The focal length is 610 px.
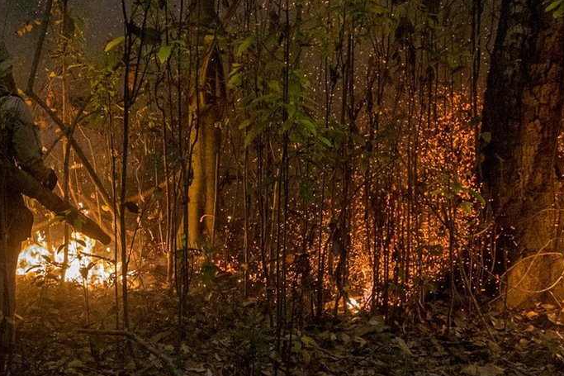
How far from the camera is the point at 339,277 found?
4.31m

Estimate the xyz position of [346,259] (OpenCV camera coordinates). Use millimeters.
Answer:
(457, 514, 4438)

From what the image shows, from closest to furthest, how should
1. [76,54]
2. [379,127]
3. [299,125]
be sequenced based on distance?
[299,125], [379,127], [76,54]

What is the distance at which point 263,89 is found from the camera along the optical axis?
359 centimetres

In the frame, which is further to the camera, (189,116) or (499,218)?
(189,116)

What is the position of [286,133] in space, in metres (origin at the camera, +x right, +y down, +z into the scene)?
(0.02, -0.28, 3.21)

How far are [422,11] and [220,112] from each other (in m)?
2.22

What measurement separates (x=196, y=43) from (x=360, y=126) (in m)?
1.48

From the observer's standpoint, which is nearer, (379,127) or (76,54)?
(379,127)

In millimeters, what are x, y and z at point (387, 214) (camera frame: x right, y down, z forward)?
(732, 184, 4349)

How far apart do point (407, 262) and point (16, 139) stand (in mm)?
2654

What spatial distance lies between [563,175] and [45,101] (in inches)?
180

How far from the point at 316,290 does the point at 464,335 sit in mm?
1043

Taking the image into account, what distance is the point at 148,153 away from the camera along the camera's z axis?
5.89 metres

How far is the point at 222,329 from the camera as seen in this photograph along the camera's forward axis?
4124 mm

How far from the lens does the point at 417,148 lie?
442 cm

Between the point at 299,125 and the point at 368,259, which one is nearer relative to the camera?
the point at 299,125

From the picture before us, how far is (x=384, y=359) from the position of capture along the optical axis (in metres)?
3.77

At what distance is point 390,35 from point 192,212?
2.68 m

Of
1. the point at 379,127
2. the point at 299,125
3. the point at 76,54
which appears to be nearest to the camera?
the point at 299,125

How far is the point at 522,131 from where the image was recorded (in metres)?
4.74

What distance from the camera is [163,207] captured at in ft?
20.5

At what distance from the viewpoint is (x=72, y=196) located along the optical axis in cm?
577
